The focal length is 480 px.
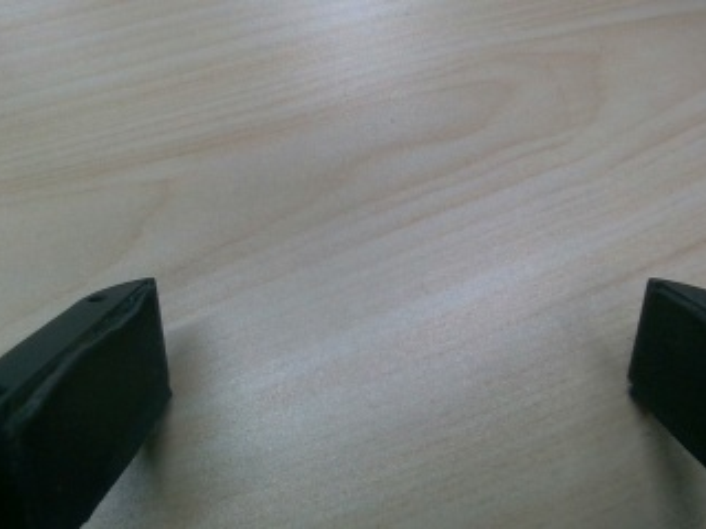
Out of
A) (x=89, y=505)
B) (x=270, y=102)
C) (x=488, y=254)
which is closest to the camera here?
(x=89, y=505)

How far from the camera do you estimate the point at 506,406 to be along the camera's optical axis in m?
0.097

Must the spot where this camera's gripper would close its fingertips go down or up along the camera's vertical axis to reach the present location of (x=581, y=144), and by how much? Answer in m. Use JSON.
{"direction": "up", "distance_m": 0.040}

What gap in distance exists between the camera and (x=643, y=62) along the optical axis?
0.142 m

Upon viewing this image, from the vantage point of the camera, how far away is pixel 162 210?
118 mm

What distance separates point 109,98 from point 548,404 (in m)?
0.138

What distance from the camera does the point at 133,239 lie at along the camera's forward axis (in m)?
0.114

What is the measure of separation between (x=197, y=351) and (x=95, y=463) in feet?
0.120

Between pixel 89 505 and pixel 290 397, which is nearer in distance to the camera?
pixel 89 505

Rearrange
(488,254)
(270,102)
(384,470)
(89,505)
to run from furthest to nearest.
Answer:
(270,102)
(488,254)
(384,470)
(89,505)

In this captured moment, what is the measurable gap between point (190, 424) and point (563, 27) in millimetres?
154

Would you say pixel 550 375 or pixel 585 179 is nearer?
pixel 550 375

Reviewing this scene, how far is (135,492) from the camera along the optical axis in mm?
90

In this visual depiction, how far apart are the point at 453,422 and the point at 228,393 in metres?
0.046

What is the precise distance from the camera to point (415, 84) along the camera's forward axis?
0.451 ft

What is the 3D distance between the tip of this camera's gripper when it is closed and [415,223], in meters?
0.019

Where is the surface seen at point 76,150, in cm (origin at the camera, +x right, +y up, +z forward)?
(-7.4, 3.0, 12.6)

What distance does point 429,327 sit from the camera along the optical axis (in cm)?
10.5

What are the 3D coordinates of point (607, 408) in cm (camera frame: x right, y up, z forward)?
(5.2, -2.9, 9.7)

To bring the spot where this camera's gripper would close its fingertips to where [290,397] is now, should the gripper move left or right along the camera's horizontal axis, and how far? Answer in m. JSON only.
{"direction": "left", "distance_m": 0.021}

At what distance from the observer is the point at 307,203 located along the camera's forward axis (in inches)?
4.69

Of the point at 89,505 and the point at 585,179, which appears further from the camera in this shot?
the point at 585,179

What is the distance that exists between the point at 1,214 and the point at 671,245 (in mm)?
163

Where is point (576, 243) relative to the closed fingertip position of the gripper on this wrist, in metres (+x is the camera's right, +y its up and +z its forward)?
(0.045, 0.013, 0.001)

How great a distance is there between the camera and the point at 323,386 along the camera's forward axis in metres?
0.099

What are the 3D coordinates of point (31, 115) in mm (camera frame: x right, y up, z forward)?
(-89, 41, 131)

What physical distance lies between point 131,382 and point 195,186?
61 mm
